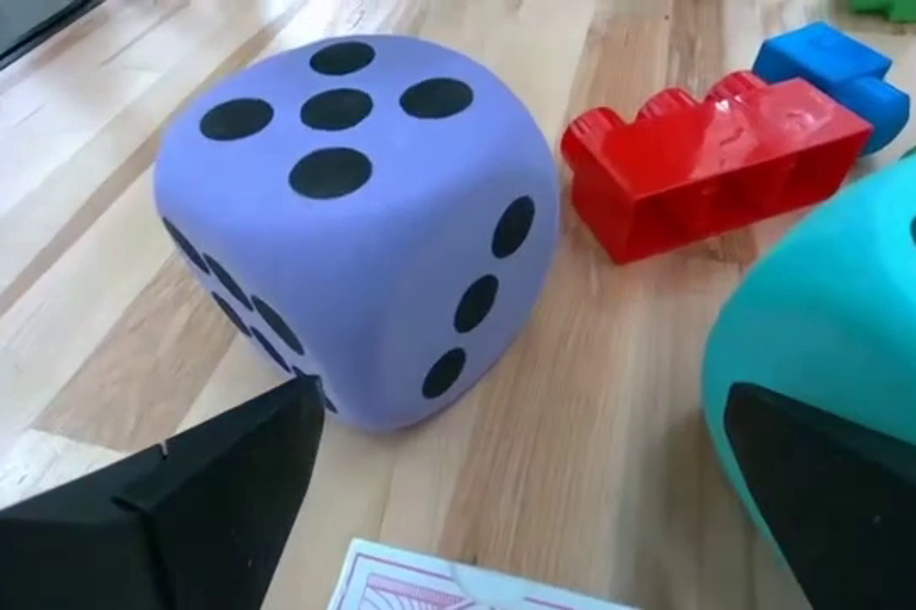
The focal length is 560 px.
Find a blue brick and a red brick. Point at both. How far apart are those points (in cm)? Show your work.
Blue brick: at (830, 68), depth ≈ 21.5 cm
Red brick: at (716, 153), depth ≈ 18.8 cm
Gap across the image ≈ 7.0 cm
Depth gap = 21.5 − 18.8 = 2.7 cm
Straight-line distance = √(gap across the image² + depth gap²) = √(7.0² + 2.7²) = 7.5 cm
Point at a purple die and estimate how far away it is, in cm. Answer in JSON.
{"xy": [357, 221], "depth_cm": 10.5}
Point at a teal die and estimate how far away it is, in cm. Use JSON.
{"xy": [882, 322], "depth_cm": 8.9}
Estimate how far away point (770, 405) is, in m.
0.094
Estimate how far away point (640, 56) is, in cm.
28.7
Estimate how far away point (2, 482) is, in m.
0.159
